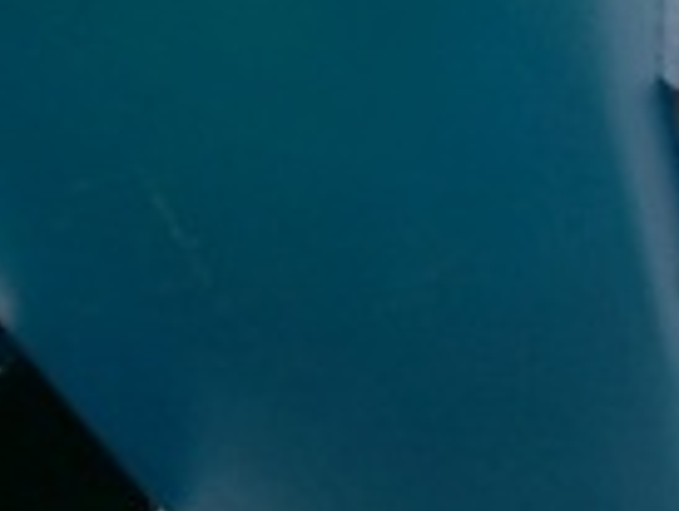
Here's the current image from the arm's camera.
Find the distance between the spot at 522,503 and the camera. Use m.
about 0.068m
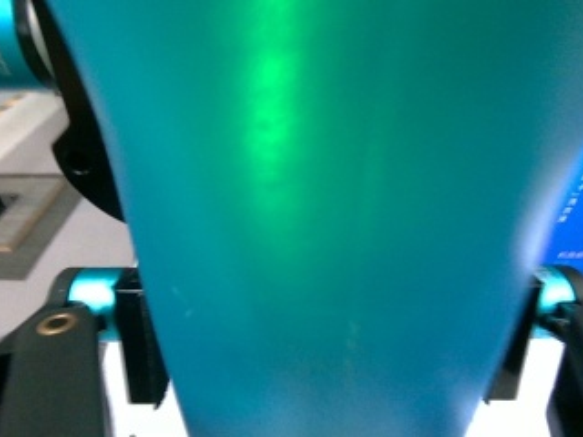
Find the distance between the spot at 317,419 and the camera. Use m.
about 0.062m
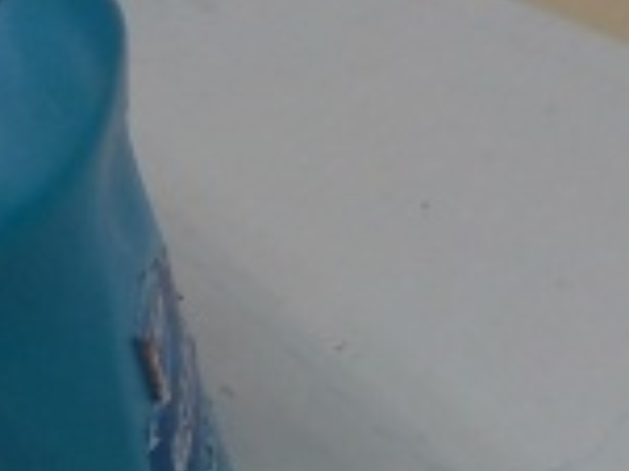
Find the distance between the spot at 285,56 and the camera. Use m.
about 0.415m
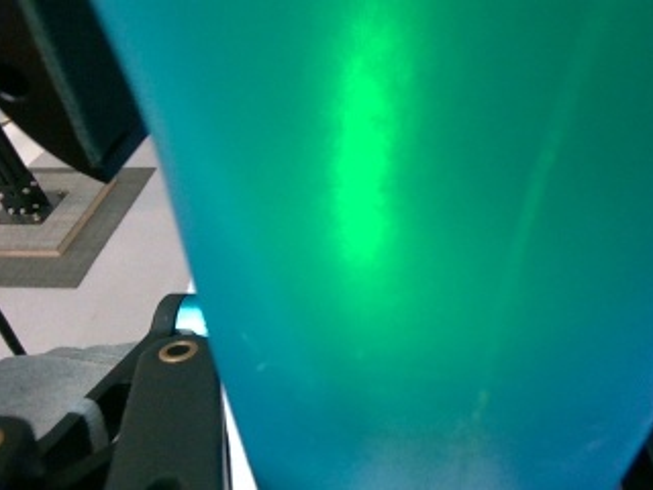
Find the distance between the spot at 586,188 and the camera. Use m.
about 0.037m
